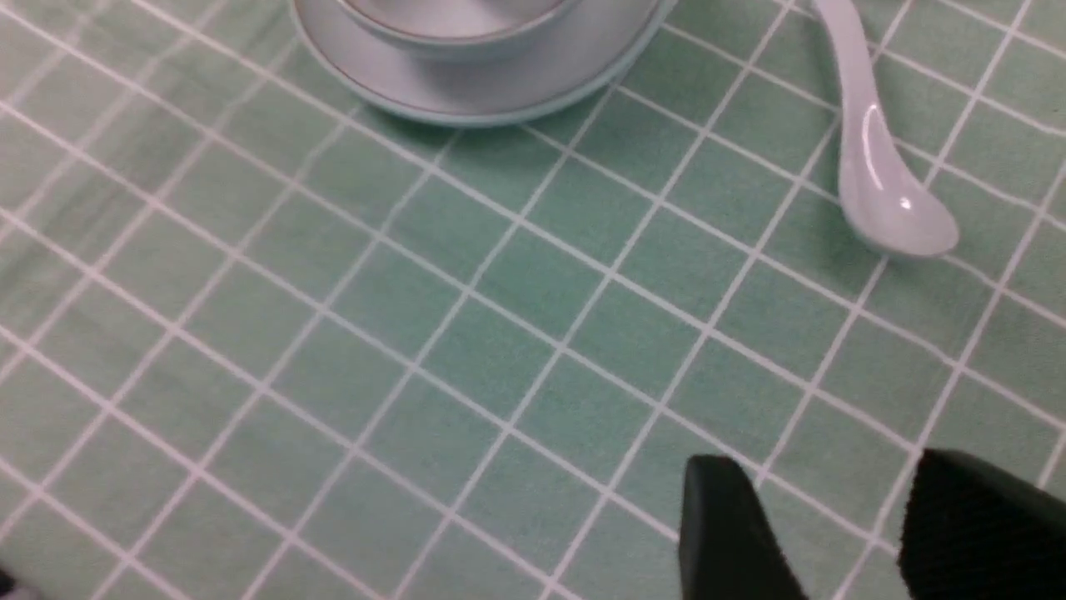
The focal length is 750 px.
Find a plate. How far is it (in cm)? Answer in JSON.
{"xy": [490, 92], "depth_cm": 33.6}
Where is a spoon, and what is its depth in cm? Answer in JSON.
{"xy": [897, 217], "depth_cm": 31.5}
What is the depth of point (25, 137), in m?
0.354
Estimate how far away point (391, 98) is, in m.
0.338
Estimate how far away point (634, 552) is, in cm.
29.7
